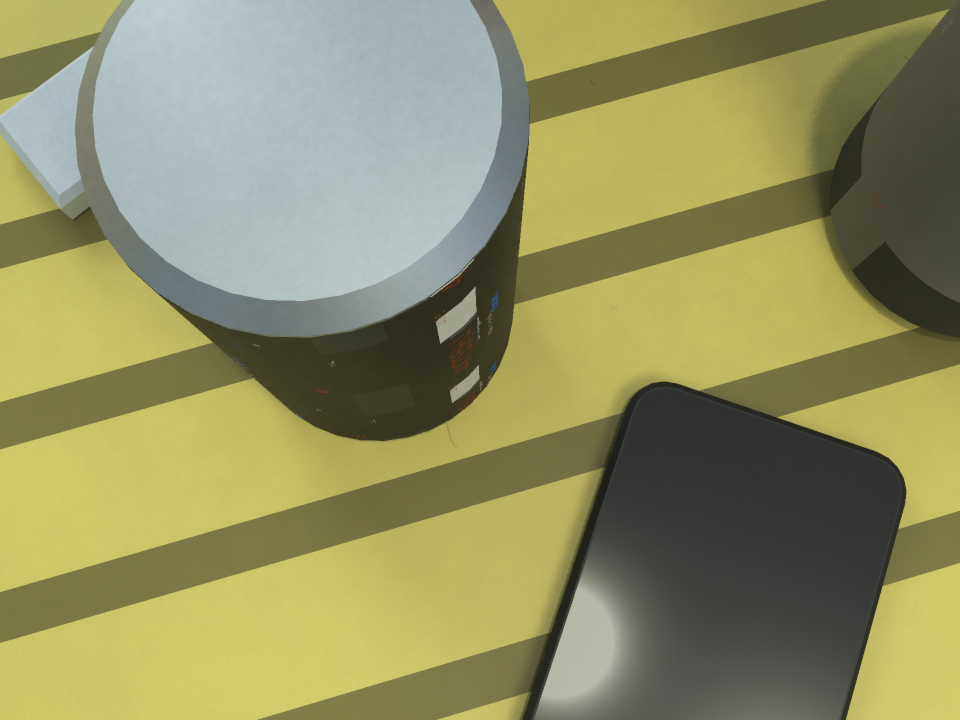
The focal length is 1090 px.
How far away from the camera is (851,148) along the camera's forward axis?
0.261 m

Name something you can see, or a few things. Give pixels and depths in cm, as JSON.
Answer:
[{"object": "can", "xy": [319, 191], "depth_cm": 15.2}]

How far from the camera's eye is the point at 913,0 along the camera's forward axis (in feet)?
0.953

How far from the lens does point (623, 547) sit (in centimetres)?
25.4

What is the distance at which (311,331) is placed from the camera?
152 mm

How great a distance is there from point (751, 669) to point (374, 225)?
0.152m

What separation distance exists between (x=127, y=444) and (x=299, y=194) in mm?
138

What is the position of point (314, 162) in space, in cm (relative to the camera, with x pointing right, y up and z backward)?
(-2.3, 2.8, -15.3)

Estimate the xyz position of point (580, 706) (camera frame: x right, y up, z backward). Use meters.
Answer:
(0.023, -0.078, -0.247)

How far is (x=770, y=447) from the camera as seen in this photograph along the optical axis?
259 millimetres

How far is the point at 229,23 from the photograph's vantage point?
0.516ft

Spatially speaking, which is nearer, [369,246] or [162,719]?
[369,246]

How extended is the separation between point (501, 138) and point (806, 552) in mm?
145

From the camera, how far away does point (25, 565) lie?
26.3cm

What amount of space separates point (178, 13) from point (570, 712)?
17.0 centimetres

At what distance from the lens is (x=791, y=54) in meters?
0.288

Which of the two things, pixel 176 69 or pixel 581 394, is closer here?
pixel 176 69

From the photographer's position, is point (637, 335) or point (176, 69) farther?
point (637, 335)
